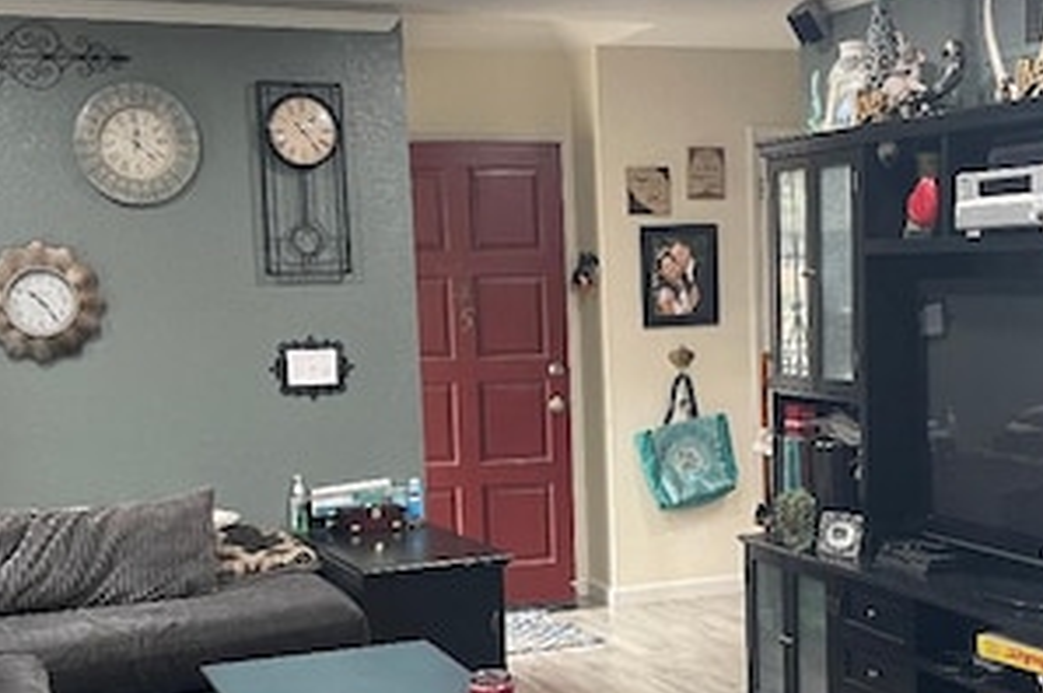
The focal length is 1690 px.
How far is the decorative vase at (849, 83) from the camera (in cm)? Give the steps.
Edge pixels: (856, 38), (835, 128)
True size ≈ 28.3 cm
Size in pixels = √((856 − 835)² + (128 − 38)²) = 92 px
Distance from the camera = focal length × true size ÷ size in pixels = 1690 × 28.3 ÷ 92 = 519.9 cm
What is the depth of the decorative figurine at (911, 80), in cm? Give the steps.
Edge pixels: (855, 101), (967, 67)
True size ≈ 34.2 cm
Size in pixels = √((967 − 855)² + (101 − 67)²) = 117 px
Distance from the camera = focal length × true size ÷ size in pixels = 1690 × 34.2 ÷ 117 = 494.0 cm
